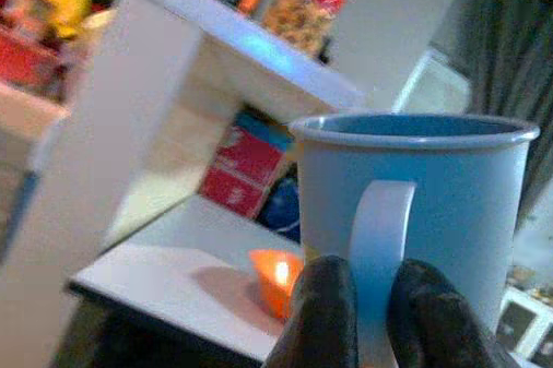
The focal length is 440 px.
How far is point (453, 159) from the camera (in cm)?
11.0
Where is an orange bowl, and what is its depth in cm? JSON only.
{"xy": [267, 264], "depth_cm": 62.5}
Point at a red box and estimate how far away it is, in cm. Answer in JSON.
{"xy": [233, 192], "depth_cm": 109.5}
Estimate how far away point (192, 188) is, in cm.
99.6
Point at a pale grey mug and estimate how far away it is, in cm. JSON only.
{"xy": [398, 187], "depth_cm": 10.7}
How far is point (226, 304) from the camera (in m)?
0.53
